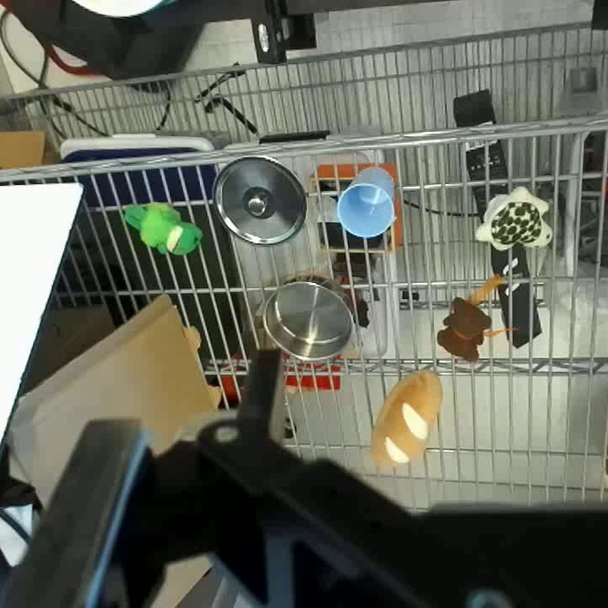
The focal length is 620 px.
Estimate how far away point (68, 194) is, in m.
0.67
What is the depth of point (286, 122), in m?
1.23
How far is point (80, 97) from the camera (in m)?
1.33
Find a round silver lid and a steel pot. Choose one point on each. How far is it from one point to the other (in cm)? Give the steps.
Round silver lid: at (261, 200), depth ≈ 59.4 cm
Steel pot: at (309, 323), depth ≈ 64.4 cm
Offset in the image plane ≈ 12.7 cm
Depth offset = 64.4 − 59.4 = 5.0 cm
Total distance = √(offset in the image plane² + depth offset²) = √(12.7² + 5.0²) = 13.6 cm
